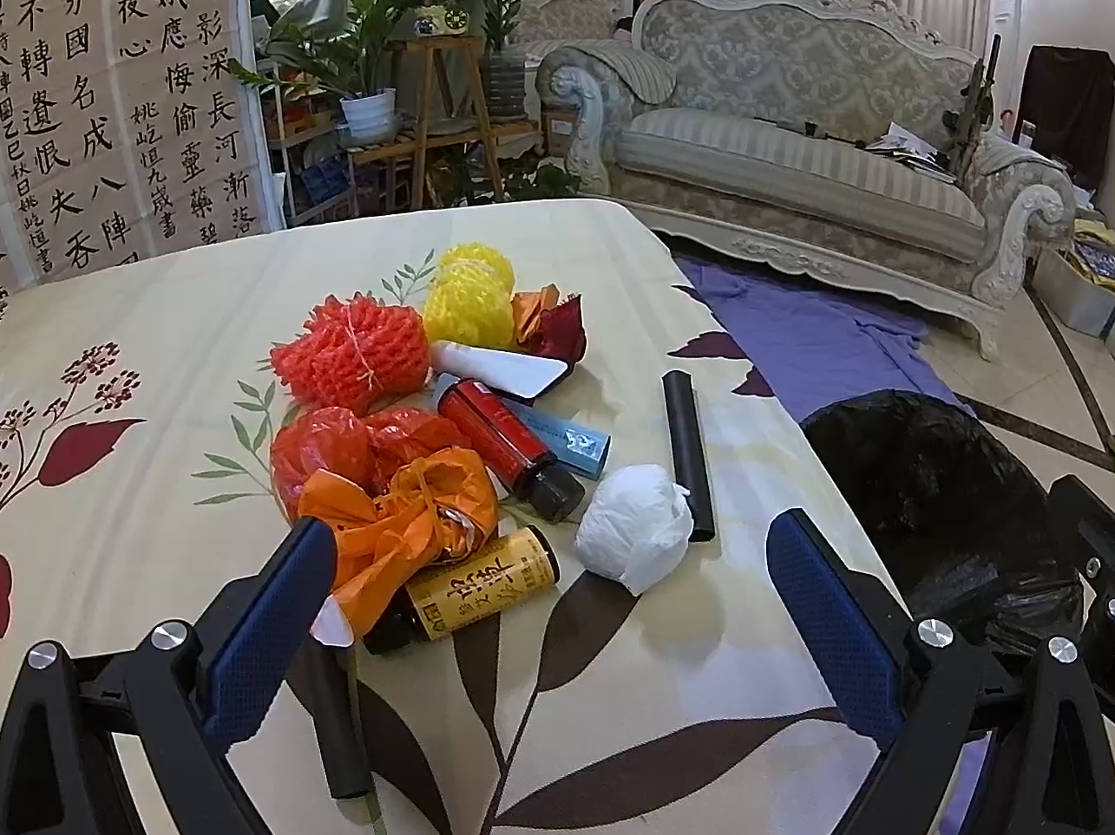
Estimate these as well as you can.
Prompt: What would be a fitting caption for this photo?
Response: A robotic gripper reaches toward a cluster of colourful odds and ends on a leaf-patterned tablecloth.

Prompt: which one is more distant the long black tube at (x=687, y=454) or the crumpled white paper ball at (x=633, y=529)
Response: The long black tube.

Prompt: I need the width of the crumpled white paper ball at (x=633, y=529).
Response: 0.038 m.

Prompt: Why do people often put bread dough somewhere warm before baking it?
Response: Warmth helps the yeast work faster so the dough rises.

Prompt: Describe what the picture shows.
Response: In a living room with an ornate sofa and potted plants, two gripper jaws frame a table holding bottles, netting bundles, crumpled bags and black rods.

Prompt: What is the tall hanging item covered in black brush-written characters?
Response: A Chinese calligraphy display

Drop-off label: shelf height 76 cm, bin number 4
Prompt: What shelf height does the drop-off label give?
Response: The label gives a shelf height of 76 cm.

